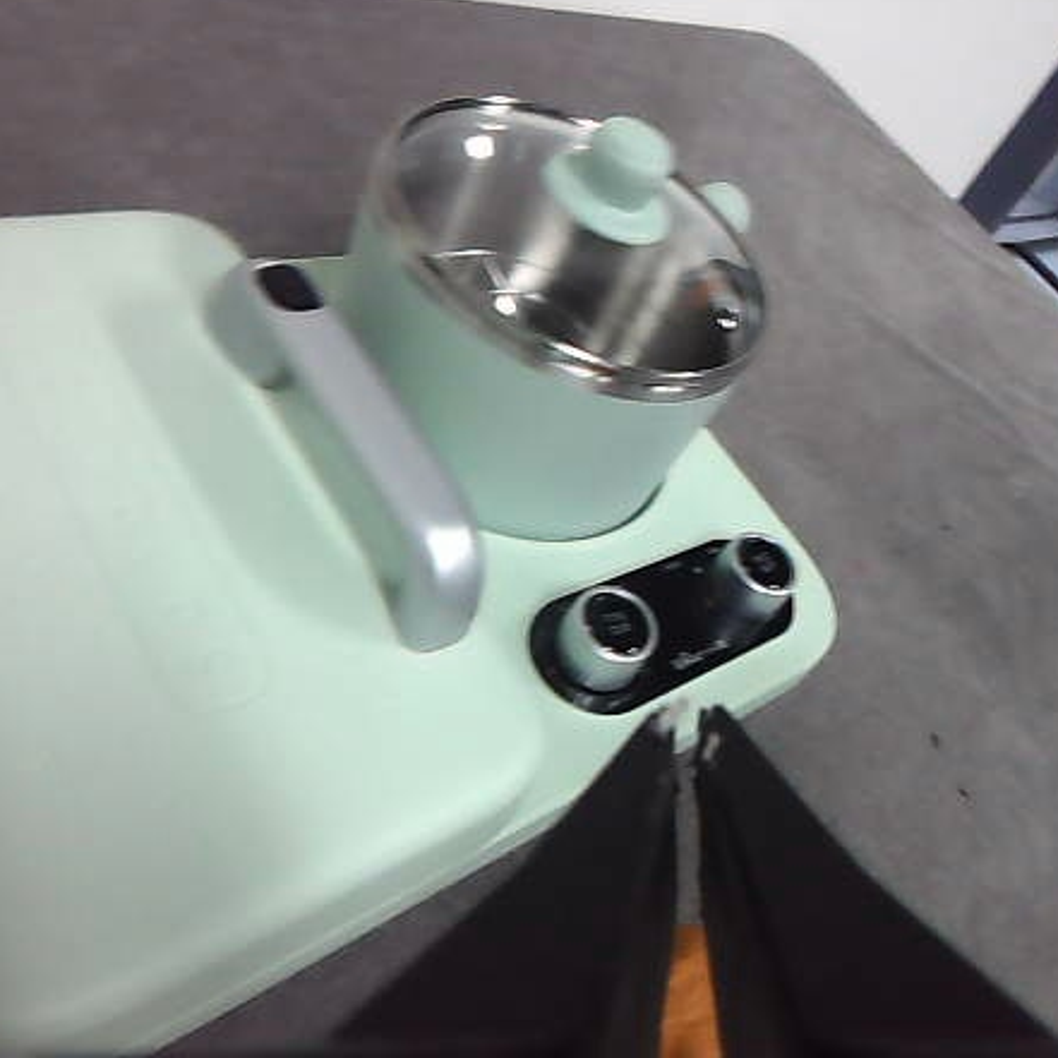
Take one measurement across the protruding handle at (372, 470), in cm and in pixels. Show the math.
Physical size: about 13.7 cm
Opposite edges: (244, 261), (468, 625)
Size in the image = sqrt((468 - 244)^2 + (625 - 261)^2) = 427 px
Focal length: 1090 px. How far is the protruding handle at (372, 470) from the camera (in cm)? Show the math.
Distance = focal length * physical size / size in the image = 1090 * 13.7 / 427 = 35.0 cm
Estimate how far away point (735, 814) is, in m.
0.094
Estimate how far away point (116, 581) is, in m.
0.295
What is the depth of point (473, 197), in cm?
41.5
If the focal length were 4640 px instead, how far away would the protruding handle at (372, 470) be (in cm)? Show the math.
Distance = focal length * physical size / size in the image = 4640 * 13.7 / 427 = 148.9 cm
